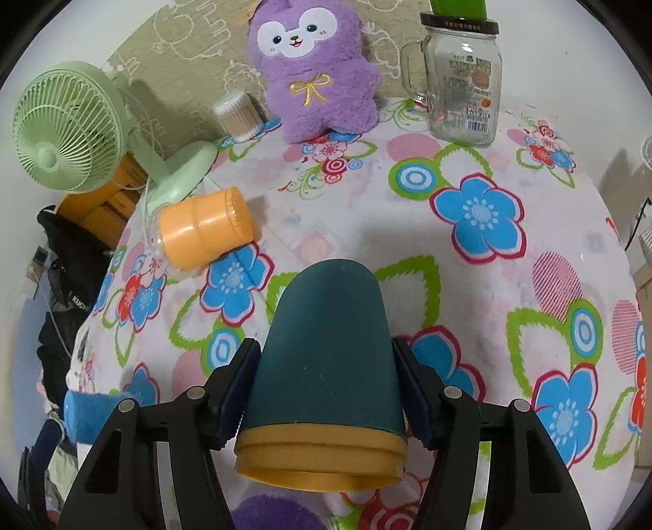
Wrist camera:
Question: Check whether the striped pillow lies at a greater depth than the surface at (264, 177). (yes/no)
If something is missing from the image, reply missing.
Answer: missing

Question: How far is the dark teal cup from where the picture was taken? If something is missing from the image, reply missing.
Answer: Approx. 84mm

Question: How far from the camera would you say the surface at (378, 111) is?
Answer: Approx. 273mm

